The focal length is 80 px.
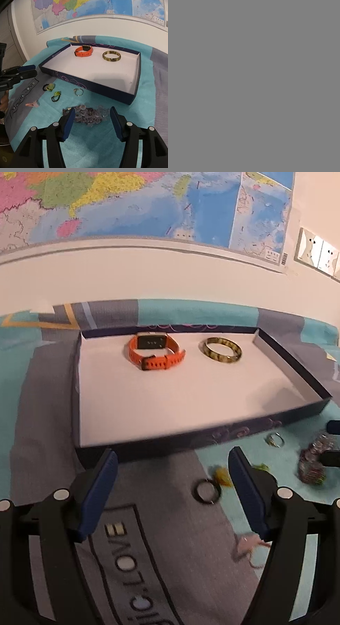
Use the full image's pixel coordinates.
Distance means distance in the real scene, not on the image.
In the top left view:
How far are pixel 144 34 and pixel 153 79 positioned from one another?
0.199 m

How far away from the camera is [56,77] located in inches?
8.76

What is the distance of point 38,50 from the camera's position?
2.435 ft

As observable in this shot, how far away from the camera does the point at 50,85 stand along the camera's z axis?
0.191m

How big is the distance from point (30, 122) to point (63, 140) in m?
0.134

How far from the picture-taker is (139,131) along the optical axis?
0.183 ft

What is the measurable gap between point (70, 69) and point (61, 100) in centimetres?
10.7

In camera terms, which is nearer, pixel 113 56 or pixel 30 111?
pixel 30 111

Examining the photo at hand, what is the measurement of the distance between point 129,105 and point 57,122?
4.79 inches

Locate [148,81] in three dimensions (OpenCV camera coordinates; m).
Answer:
(0.159, -0.009, 0.149)

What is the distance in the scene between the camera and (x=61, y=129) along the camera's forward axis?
69mm

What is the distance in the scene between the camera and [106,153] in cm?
7.9

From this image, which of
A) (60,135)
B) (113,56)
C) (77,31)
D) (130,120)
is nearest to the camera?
(60,135)

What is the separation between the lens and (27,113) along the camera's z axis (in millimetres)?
155

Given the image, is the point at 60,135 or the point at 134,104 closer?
the point at 60,135

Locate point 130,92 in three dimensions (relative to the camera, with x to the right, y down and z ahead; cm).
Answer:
(9.6, 1.5, 14.1)

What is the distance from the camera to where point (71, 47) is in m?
0.342

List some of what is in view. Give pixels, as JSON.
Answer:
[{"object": "bead bracelet", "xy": [88, 115]}]
